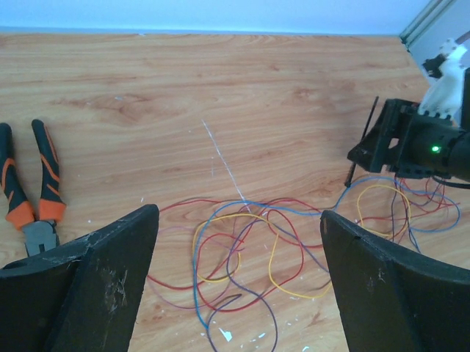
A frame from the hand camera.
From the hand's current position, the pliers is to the left.
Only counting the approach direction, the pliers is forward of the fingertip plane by 6.5 cm.
